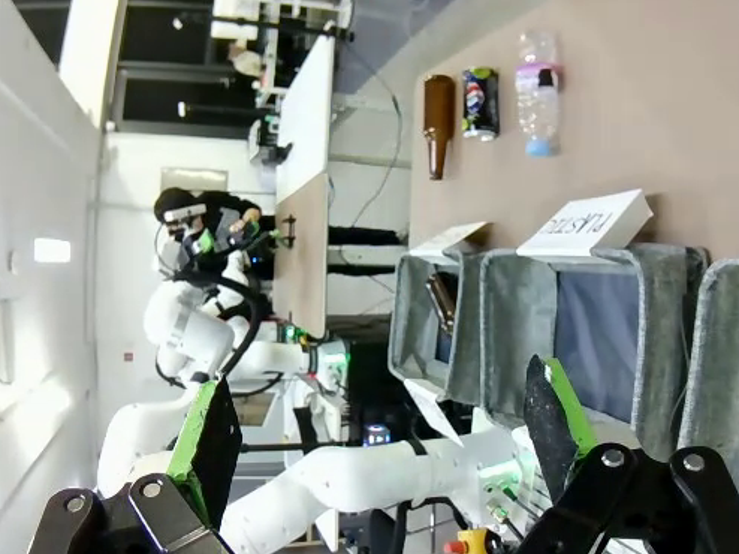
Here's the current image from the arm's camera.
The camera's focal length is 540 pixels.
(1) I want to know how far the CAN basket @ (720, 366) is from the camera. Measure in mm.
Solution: 370 mm
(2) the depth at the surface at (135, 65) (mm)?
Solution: 5573 mm
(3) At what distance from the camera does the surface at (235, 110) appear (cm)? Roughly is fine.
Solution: 588 cm
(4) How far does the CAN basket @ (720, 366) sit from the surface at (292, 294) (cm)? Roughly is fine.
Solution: 216 cm
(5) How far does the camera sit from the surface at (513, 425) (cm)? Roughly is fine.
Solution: 64 cm
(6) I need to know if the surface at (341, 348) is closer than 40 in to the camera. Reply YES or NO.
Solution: NO
